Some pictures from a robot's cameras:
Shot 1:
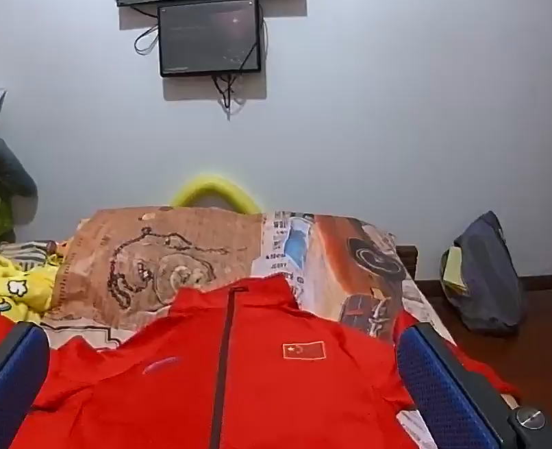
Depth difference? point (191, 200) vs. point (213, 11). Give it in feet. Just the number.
0.9

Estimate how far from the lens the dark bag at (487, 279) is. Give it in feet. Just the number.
4.9

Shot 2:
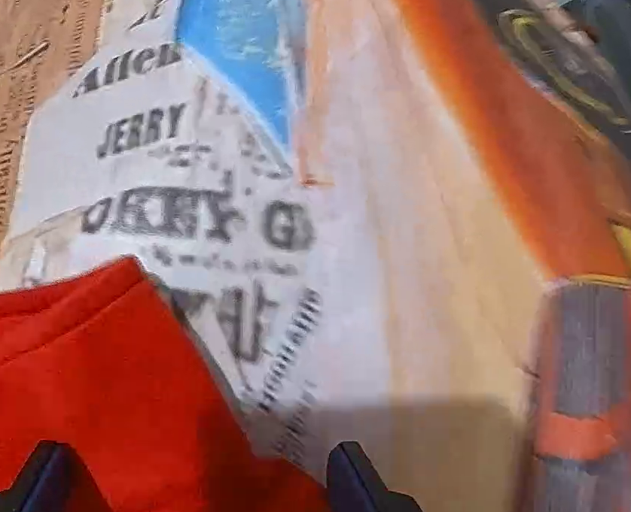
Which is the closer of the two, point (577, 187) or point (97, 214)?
point (97, 214)

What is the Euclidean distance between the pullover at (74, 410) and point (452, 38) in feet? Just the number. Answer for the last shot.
0.8

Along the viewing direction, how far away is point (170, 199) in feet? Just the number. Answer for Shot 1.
5.6

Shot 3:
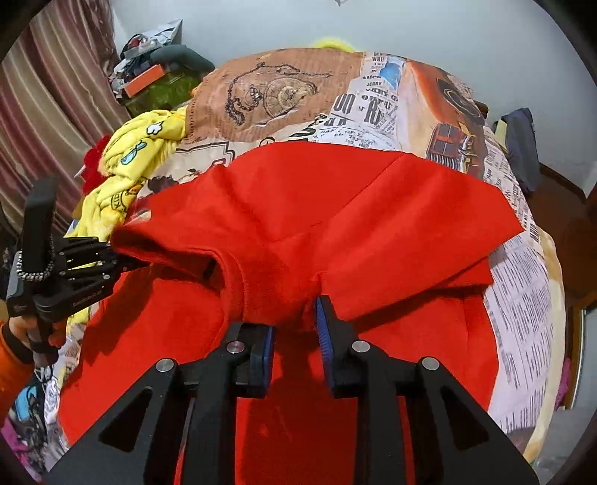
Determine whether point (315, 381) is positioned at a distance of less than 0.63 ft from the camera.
Yes.

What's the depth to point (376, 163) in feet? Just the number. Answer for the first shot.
5.4

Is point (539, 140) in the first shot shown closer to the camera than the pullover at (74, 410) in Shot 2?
No.

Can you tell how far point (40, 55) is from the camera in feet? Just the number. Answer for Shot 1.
5.0

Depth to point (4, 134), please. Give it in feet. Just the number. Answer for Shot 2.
0.6

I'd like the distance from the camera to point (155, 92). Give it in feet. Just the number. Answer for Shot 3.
3.3

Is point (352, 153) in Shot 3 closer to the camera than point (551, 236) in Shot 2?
No.

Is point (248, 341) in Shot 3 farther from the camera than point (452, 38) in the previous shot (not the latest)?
No.

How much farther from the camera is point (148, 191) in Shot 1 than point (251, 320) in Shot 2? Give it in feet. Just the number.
5.2

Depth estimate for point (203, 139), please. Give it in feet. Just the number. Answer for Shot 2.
0.5

